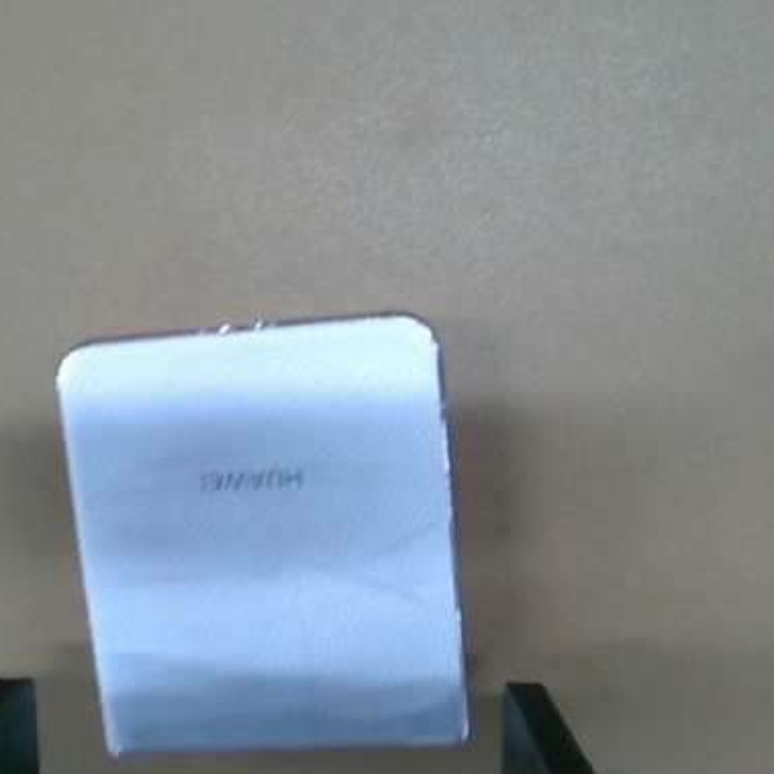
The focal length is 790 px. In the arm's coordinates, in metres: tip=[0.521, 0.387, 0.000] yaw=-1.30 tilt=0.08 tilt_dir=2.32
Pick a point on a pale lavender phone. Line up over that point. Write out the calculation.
Pale lavender phone: at (256, 536)
Spot straight below the gripper: (271, 700)
Offset right in the picture ~ 0.000 m
Offset up in the picture ~ 0.038 m
Picture right, in the arm's axes = (cos(yaw), sin(yaw)) = (cos(-1.30), sin(-1.30)) = (0.267, -0.964)
Picture up, in the arm's axes = (-sin(yaw), cos(yaw)) = (0.964, 0.267)
Move = offset right * picture right + offset up * picture up = 0.000 * (0.267, -0.964) + 0.038 * (0.964, 0.267) = (0.037, 0.010) m
Goal = tip + move = (0.521, 0.387) + (0.037, 0.010) = (0.558, 0.397) m
Distance to move = sqrt(0.037**2 + 0.010**2) = 0.038 m
Lined up already (within 0.02 m)? 0.038 >= 0.02, so no
